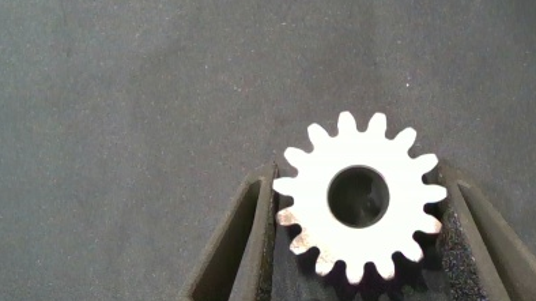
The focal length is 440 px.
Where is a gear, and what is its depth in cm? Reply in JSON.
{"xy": [359, 192], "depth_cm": 12.7}
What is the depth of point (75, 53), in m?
0.140
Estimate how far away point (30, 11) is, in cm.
14.1
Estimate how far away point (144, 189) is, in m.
0.137
